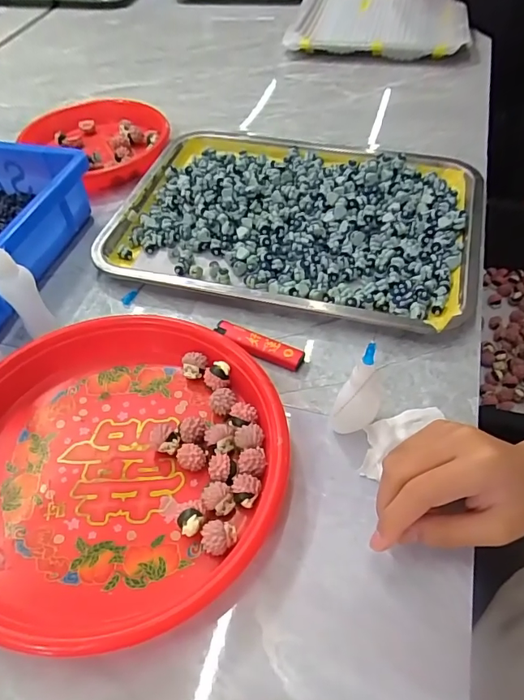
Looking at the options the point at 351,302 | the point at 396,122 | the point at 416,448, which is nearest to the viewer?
the point at 416,448

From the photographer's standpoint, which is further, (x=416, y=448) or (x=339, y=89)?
(x=339, y=89)

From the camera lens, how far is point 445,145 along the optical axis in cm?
59.2

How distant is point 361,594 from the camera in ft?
0.830

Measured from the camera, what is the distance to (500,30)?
2.595 feet

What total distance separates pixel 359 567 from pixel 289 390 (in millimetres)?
141

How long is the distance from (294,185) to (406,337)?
0.220m

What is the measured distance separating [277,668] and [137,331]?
258mm

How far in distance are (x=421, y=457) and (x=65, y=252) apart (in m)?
0.400

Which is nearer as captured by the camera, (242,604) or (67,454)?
(242,604)

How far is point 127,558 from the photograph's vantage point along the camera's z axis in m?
0.269

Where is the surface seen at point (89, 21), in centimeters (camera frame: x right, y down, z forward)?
(-32.7, -60.9, 93.6)

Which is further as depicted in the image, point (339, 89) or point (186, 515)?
point (339, 89)

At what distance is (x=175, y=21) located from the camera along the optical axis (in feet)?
3.074

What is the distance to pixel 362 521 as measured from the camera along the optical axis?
0.281 metres

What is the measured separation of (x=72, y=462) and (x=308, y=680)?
0.208m

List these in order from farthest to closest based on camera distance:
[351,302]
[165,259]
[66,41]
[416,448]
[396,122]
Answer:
1. [66,41]
2. [396,122]
3. [165,259]
4. [351,302]
5. [416,448]

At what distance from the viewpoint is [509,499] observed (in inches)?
9.56

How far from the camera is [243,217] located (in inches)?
18.16

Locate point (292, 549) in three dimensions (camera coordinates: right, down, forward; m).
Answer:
(0.019, 0.126, 0.271)

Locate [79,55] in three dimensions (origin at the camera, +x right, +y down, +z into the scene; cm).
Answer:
(-30.4, -48.0, 81.7)

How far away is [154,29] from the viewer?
88.0 cm

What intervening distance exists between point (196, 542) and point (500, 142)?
93.9 centimetres
